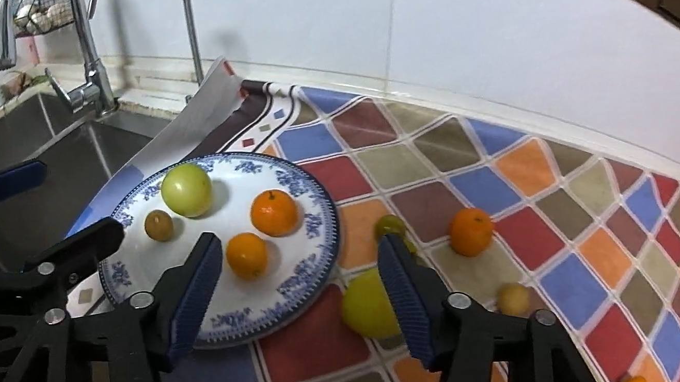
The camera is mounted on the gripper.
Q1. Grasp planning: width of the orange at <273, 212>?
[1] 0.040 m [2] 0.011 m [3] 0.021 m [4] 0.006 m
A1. 1

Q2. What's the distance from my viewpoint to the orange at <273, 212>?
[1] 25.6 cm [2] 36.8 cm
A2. 1

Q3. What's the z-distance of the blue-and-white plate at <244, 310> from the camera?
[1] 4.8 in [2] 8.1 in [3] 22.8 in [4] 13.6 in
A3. 2

